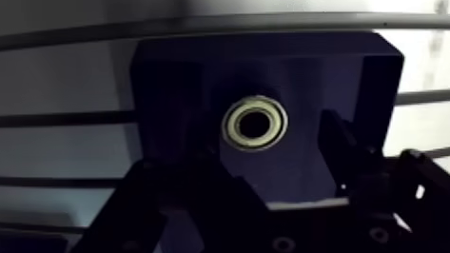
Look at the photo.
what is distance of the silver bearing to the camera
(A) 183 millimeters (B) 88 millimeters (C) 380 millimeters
(A) 183 millimeters
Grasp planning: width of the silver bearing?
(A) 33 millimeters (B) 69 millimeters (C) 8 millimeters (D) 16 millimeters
(A) 33 millimeters
